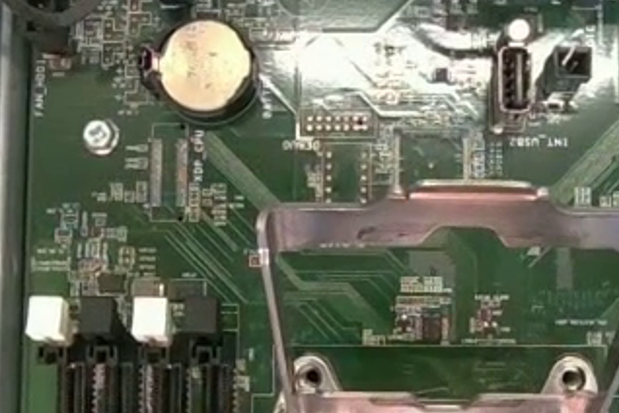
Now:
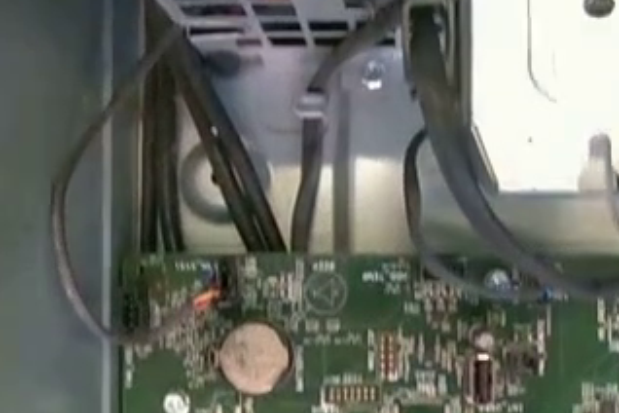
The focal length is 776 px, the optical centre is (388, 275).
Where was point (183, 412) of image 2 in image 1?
[110, 143]
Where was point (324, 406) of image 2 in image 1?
[299, 138]
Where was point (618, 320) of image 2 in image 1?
out of view
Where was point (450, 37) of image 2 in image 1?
out of view
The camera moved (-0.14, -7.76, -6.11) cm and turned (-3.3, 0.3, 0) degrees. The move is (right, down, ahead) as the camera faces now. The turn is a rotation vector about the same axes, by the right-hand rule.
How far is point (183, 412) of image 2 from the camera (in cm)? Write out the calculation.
Same point in image 1: (110, 143)
Lens distortion: small
With the camera's turn undone = (110, 143) rotated by (3.3, -0.3, 0) degrees = (102, 96)
Disparity in y = 96 − 412 = -316 px
Pixels from centre = 96 − 275 = -179 px
Depth = (focal length × move down − pixels from centre × move ahead) ÷ disparity = (776 × (-7.76) − (-179) × (-6.11)) ÷ (-316) = (-6021.76 − 1093.69) ÷ (-316) = -7115.45 ÷ (-316) = 22.5 cm
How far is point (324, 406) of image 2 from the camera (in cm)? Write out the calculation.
Same point in image 1: (299, 138)
Lens distortion: small
With the camera's turn undone = (299, 138) rotated by (3.3, -0.3, 0) degrees = (294, 91)
Disparity in y = 91 − 406 = -315 px
Pixels from centre = 91 − 275 = -184 px
Depth = (focal length × move down − pixels from centre × move ahead) ÷ disparity = (776 × (-7.76) − (-184) × (-6.11)) ÷ (-315) = (-6021.76 − 1124.24) ÷ (-315) = -7146 ÷ (-315) = 22.7 cm
